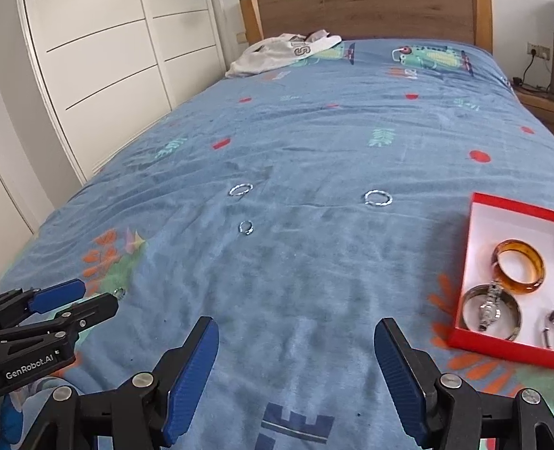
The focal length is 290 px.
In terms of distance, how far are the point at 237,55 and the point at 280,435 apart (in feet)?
7.407

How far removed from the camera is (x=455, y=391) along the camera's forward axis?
60 millimetres

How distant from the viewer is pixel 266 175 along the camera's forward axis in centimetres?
49.6

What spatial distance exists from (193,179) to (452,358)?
0.504m

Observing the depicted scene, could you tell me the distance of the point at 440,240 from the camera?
1.031 ft

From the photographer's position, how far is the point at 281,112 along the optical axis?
737 millimetres

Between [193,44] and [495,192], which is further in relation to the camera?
[193,44]

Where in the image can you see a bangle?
(520,267)

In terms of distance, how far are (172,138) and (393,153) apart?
1.975 feet

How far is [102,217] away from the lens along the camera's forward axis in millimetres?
544

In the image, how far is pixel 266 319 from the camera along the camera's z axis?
0.954 feet

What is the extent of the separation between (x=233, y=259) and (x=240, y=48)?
6.620ft

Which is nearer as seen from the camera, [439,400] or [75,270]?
[439,400]

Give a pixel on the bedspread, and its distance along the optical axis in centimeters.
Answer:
(314, 149), 54.2 centimeters

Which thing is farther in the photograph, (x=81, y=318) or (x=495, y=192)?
(x=495, y=192)

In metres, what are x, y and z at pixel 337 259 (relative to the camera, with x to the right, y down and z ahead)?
(0.068, 0.039, 0.326)

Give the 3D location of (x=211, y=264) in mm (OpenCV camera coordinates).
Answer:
(-84, 50, 369)

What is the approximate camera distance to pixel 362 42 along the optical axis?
4.087 feet

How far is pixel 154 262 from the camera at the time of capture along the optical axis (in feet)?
1.300

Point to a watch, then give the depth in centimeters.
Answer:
(488, 309), 23.2 centimeters

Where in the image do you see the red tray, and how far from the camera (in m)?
(533, 351), 0.164 m
